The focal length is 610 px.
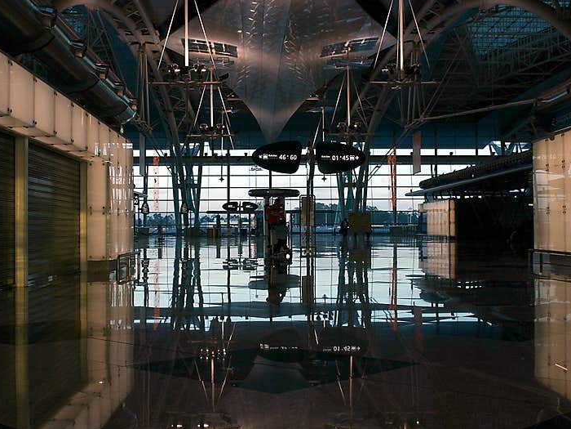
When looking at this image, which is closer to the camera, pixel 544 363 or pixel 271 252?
pixel 544 363

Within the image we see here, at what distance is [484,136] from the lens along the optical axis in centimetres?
6845

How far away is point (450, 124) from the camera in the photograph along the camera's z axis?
6834 cm

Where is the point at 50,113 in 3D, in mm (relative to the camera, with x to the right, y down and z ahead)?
(-4802, -2070, 12364)

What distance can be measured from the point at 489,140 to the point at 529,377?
67.4 metres

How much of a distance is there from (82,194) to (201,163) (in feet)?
137

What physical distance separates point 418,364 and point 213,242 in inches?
1637

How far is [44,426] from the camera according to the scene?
3523 mm

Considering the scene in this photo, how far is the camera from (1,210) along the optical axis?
1132cm

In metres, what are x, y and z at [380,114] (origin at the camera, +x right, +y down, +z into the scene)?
(6.75, -7.08, 43.87)

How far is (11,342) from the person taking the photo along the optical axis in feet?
20.1

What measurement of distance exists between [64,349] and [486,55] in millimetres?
43714

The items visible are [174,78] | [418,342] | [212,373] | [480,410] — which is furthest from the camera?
[174,78]

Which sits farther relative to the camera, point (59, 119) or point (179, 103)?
point (179, 103)

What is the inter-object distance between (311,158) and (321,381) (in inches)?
871

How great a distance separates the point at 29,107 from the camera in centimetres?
1122

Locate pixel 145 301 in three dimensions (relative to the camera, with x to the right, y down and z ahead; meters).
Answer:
(-2.26, 1.41, 9.72)

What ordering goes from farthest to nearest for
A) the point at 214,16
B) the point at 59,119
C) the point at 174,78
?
the point at 214,16 → the point at 174,78 → the point at 59,119

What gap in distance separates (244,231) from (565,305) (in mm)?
55409

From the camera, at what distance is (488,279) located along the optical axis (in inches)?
546

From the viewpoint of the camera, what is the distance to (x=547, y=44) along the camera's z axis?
40.4 metres

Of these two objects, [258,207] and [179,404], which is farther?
[258,207]

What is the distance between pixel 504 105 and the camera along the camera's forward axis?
28.7 m
